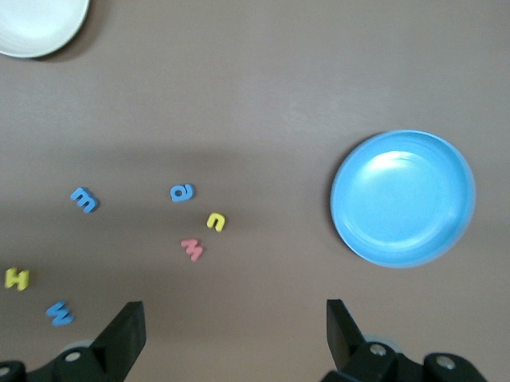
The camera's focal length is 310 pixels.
How do I reposition the tool tip sideways and up or down so it's aimed at the blue plate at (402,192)?
A: left by 22.6 cm, then down by 2.6 cm
B: right by 22.6 cm, then down by 2.6 cm
C: left by 22.6 cm, then up by 2.6 cm
D: right by 22.6 cm, then up by 2.6 cm
D
Along the gripper's forward direction, how far do the fingertips have left to the blue plate?
A: 16.4 cm
B: 28.6 cm
B
